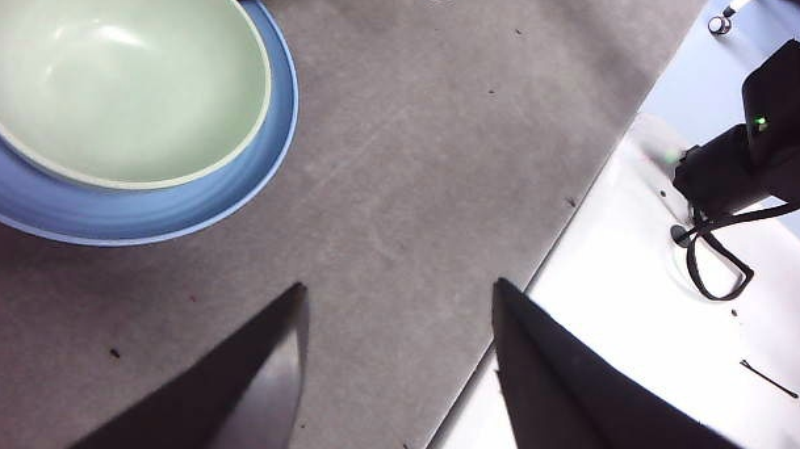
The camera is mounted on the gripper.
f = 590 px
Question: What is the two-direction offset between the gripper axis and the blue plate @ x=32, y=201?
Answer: You'd move 0.165 m left and 0.041 m down.

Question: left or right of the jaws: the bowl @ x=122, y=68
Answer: Going by the photo, left.

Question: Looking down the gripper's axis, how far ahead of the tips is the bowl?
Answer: 0.219 m.

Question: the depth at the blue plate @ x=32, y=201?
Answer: About 0.266 m from the camera.

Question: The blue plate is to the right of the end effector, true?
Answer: No

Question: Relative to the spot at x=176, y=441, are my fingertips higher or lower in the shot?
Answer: In the shot, the fingertips appear higher than the spot at x=176, y=441.

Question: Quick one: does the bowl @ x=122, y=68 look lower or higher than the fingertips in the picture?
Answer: In the picture, the bowl @ x=122, y=68 appears higher than the fingertips.

